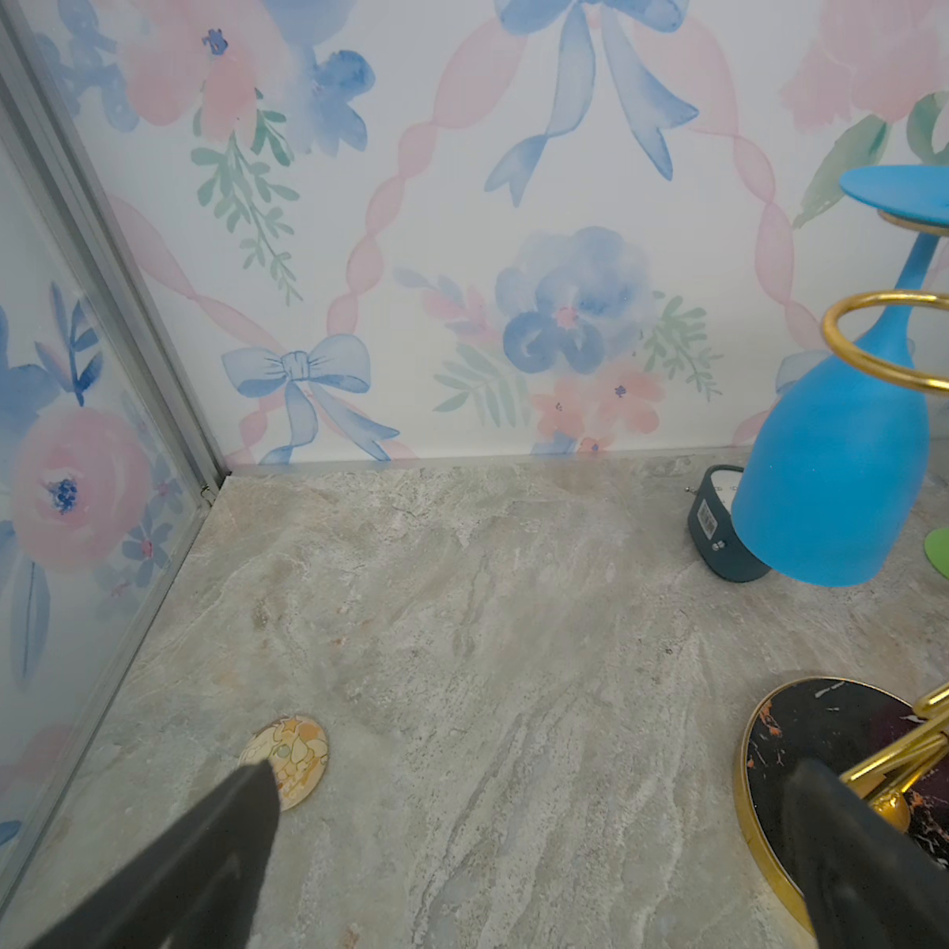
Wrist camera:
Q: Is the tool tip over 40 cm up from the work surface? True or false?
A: false
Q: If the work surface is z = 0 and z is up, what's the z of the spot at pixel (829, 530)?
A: 17.7 cm
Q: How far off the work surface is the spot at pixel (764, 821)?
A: 2.1 cm
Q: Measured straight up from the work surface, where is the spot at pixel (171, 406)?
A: 7.5 cm
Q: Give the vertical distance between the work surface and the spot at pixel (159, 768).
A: 0.0 cm
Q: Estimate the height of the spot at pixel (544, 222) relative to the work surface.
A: 21.5 cm
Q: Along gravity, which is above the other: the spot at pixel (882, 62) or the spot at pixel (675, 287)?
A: the spot at pixel (882, 62)
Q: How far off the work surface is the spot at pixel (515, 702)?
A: 0.0 cm
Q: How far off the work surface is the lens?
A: 36.4 cm
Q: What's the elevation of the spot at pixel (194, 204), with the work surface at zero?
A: 23.5 cm
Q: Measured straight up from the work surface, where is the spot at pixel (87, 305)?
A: 17.3 cm
